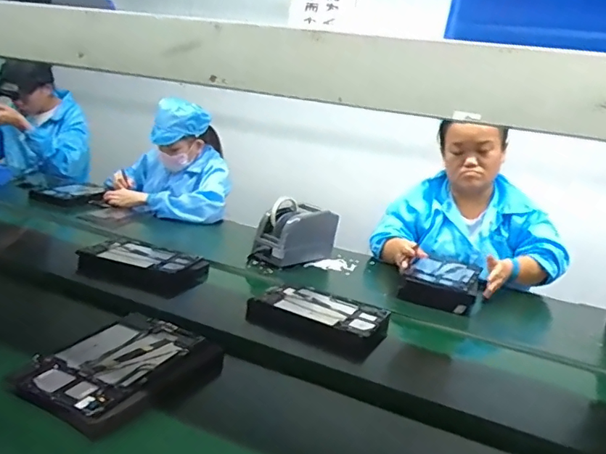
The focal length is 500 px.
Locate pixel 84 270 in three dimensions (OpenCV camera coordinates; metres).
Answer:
(-0.503, 0.101, 1.132)

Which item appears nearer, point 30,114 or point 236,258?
point 236,258

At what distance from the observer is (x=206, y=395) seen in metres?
0.720

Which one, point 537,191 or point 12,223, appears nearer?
point 537,191

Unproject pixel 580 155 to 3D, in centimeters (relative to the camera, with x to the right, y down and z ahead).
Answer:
(70.7, -18.1, 128.2)

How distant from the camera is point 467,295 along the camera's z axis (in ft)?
3.573

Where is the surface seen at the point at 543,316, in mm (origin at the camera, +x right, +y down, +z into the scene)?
(645, 241, 1341)

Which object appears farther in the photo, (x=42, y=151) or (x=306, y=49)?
(x=42, y=151)

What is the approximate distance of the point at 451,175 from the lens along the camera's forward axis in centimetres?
135.9

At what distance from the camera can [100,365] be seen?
2.199ft

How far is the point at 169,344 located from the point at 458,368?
79.2 centimetres

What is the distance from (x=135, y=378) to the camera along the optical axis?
2.161 feet

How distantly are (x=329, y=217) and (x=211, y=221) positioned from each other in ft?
1.523

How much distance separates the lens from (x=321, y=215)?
1.268 m

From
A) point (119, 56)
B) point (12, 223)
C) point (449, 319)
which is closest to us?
point (119, 56)

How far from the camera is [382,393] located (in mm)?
739

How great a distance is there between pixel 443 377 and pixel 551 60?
1.095 m

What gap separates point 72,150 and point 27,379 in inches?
69.94

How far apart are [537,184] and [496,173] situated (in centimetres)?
12.5

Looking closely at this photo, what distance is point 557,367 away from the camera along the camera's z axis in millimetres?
1140

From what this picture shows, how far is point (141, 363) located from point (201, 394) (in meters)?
0.098

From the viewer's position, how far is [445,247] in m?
1.329

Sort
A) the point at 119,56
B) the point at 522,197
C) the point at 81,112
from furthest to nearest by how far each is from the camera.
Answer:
the point at 81,112 > the point at 522,197 > the point at 119,56
